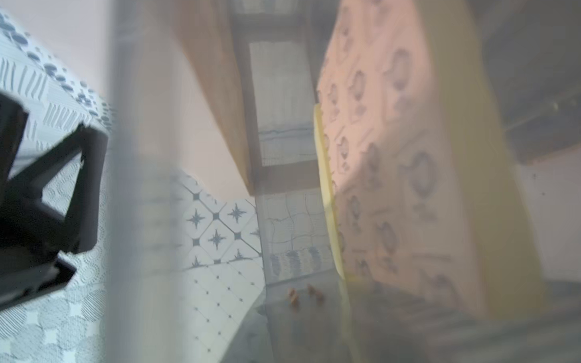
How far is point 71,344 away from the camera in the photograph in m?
0.655

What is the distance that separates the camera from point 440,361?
0.422 ft

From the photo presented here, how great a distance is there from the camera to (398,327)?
0.154m

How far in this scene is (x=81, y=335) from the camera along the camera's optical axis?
2.167 ft

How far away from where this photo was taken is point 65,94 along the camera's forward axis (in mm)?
589

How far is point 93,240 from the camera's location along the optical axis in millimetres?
199

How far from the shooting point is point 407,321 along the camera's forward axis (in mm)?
113

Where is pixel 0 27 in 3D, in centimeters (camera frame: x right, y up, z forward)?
(-43.5, 21.9, 44.9)

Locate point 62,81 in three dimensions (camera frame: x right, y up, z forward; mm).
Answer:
(-434, 181, 560)

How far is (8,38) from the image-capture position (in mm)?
466

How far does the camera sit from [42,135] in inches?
27.63
